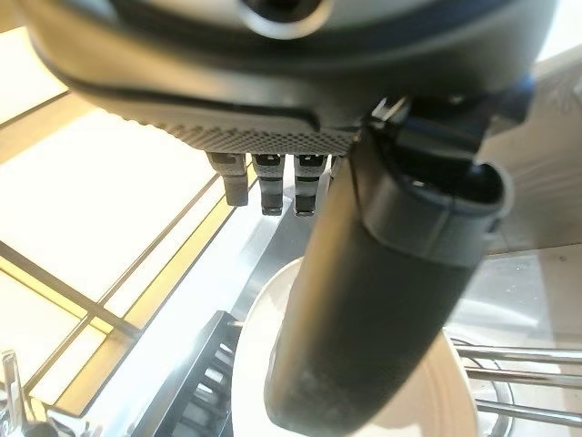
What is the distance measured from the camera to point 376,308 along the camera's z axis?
5.7cm

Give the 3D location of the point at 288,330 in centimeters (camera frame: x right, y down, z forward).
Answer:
(-0.4, 2.7, 7.5)

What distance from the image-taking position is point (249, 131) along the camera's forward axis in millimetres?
71

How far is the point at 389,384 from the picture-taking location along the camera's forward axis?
67 mm

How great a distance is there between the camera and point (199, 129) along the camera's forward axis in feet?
0.239

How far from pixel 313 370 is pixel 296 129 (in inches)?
2.38

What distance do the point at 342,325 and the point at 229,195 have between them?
10.6 centimetres

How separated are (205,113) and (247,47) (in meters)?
0.022

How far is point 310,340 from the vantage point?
6.8 centimetres

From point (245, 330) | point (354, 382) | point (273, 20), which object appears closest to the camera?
point (273, 20)

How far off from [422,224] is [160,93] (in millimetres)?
58

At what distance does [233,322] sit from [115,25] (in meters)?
0.351

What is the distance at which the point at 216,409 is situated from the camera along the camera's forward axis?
1.017ft

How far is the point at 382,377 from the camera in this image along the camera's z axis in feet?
0.216

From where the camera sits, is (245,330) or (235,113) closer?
(235,113)

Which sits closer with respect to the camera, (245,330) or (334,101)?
(334,101)

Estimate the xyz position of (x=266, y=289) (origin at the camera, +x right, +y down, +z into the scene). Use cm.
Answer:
(-3.9, 6.2, 29.5)

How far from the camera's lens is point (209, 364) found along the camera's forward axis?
0.321m

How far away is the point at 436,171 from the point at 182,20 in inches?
1.97

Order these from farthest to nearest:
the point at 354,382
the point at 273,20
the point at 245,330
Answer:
the point at 245,330
the point at 354,382
the point at 273,20

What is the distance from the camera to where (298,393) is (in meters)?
0.080

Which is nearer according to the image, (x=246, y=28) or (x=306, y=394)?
(x=246, y=28)

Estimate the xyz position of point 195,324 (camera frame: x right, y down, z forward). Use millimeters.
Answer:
(-140, 121, 359)
